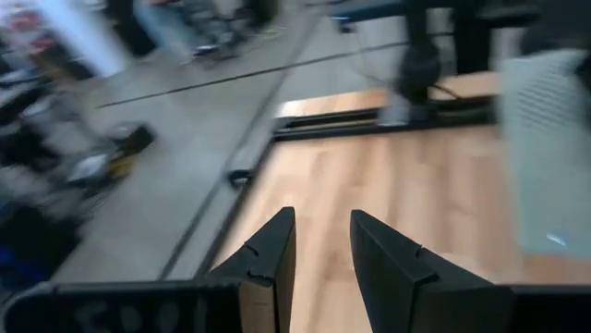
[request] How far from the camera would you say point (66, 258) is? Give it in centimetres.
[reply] 229.0 centimetres
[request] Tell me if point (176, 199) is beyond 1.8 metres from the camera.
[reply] yes
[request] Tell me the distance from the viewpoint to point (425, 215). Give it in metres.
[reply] 0.494 metres
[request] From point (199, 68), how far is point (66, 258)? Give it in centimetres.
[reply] 302.5 centimetres
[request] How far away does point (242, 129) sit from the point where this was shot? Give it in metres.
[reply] 2.736 metres
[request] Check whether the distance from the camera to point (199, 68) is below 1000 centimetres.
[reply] yes
